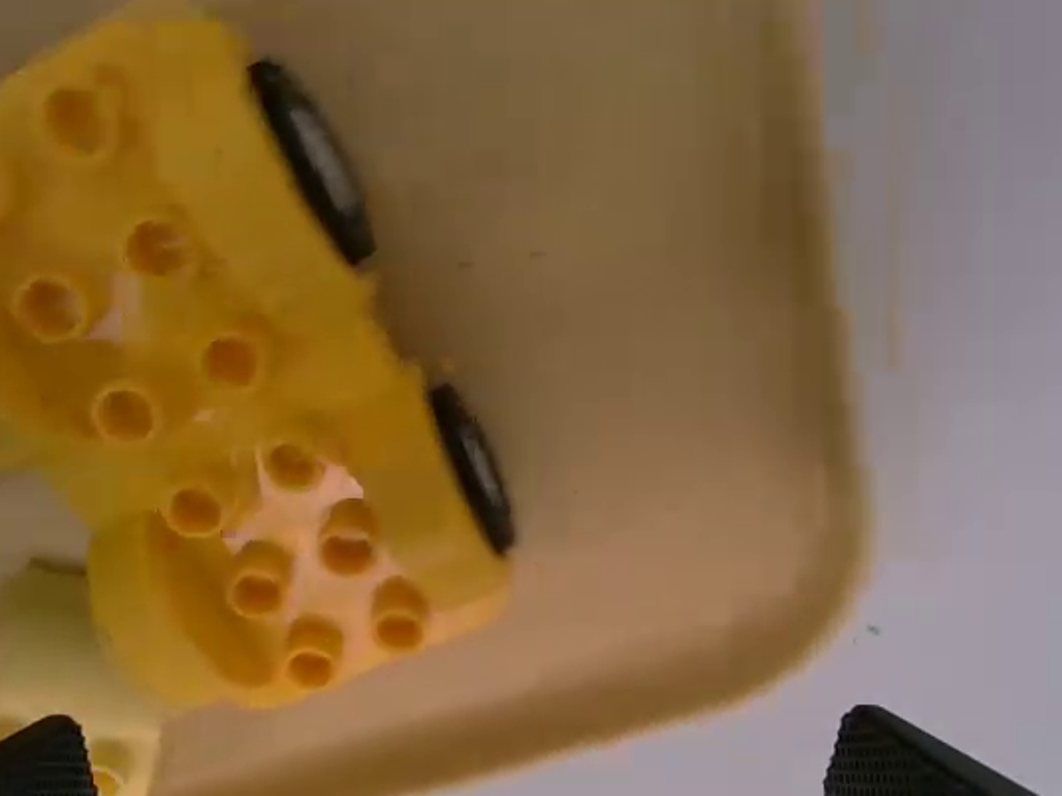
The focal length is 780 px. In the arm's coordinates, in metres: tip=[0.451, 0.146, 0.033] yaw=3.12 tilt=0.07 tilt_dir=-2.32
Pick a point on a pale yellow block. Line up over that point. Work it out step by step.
Pale yellow block: at (64, 673)
Where the gripper would land: (453, 622)
Gap right in the picture ≈ -0.068 m
Gap up in the picture ≈ -0.015 m
Picture right, in the arm's axes = (cos(yaw), sin(yaw)) = (cos(3.12), sin(3.12)) = (-1.000, 0.022)
Picture up, in the arm's axes = (-sin(yaw), cos(yaw)) = (-0.022, -1.000)
Move = gap right × picture right + gap up × picture up = -0.068 × (-1.000, 0.022) + (-0.015) × (-0.022, -1.000) = (0.068, 0.014) m
Target = tip + move = (0.451, 0.146) + (0.068, 0.014) = (0.519, 0.160) m
Length of the move = √(0.068² + 0.014²) = 0.069 m
Lined up already (within 0.02 m)? 0.069 ≥ 0.02, so no
